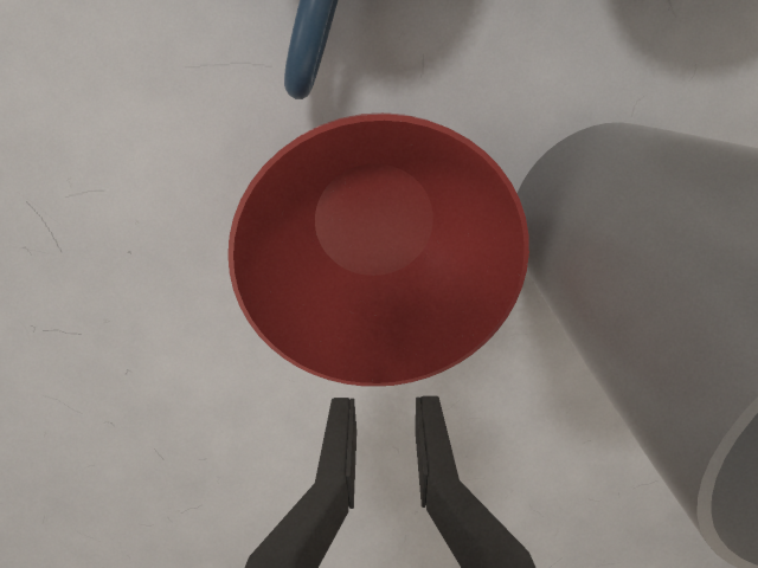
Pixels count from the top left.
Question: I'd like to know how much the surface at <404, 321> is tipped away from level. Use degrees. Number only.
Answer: 58

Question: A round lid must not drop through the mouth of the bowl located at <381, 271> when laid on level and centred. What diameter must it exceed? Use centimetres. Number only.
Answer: 11.9

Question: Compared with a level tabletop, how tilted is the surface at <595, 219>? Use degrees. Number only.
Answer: 88

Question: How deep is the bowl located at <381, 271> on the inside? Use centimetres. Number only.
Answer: 5.6

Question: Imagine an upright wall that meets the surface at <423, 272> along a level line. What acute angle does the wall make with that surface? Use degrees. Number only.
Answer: 42

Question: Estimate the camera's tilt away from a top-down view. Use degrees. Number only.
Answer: 29

